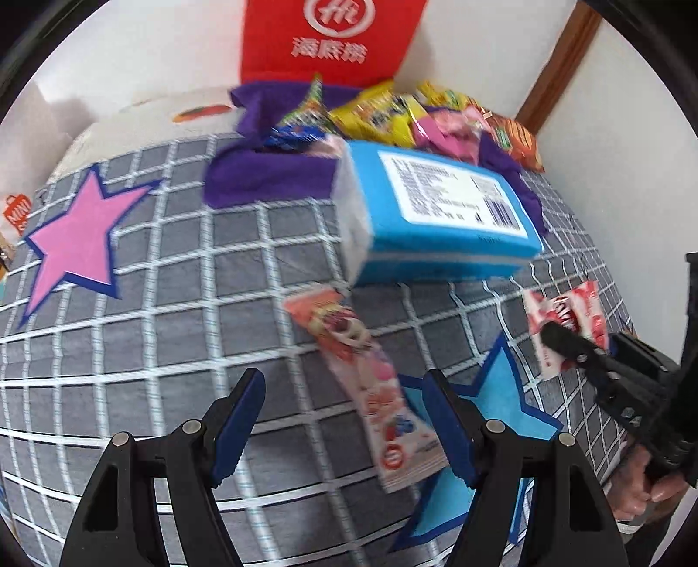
> closer to camera: the surface at (195, 224) or the surface at (311, 212)?
1) the surface at (311, 212)
2) the surface at (195, 224)
2
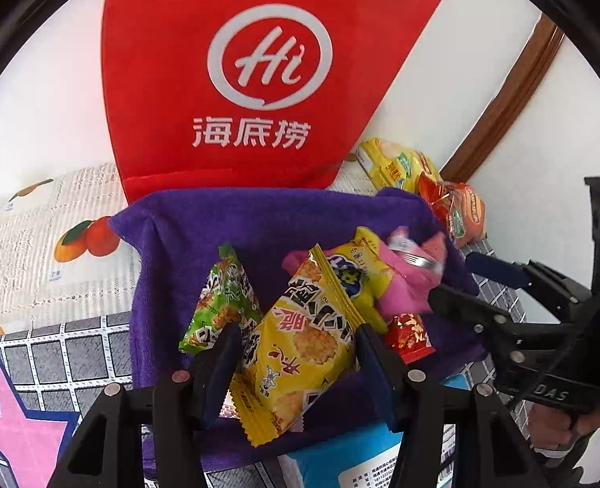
> closer to camera: the surface at (423, 155) or the surface at (208, 388)?
1) the surface at (208, 388)
2) the surface at (423, 155)
1
